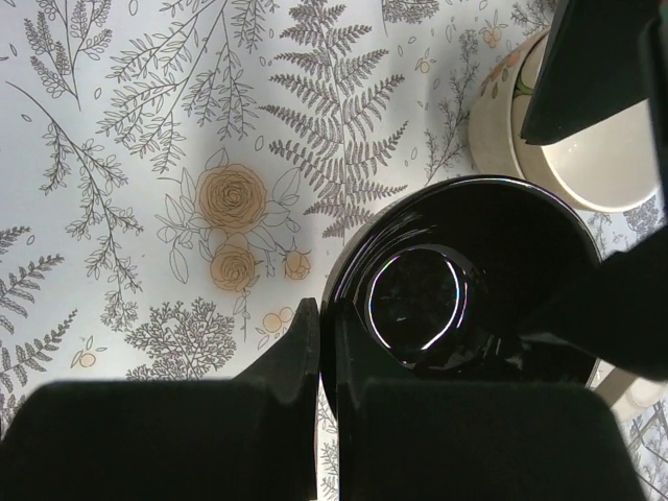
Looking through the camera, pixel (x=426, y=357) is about 18.5cm away.
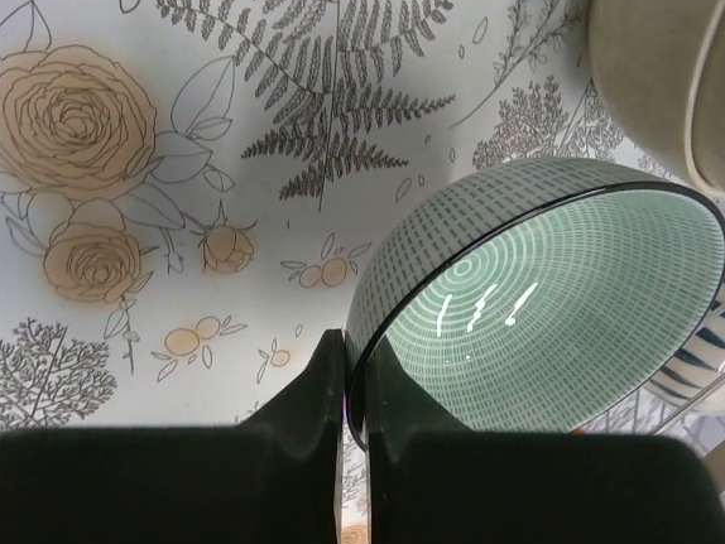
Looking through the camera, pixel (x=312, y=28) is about 14.1cm away.
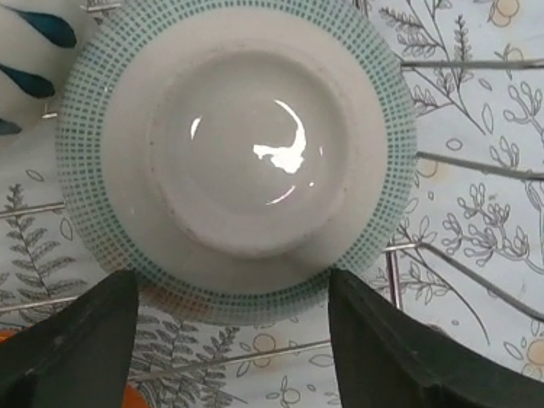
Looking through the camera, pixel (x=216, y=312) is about 14.1cm away.
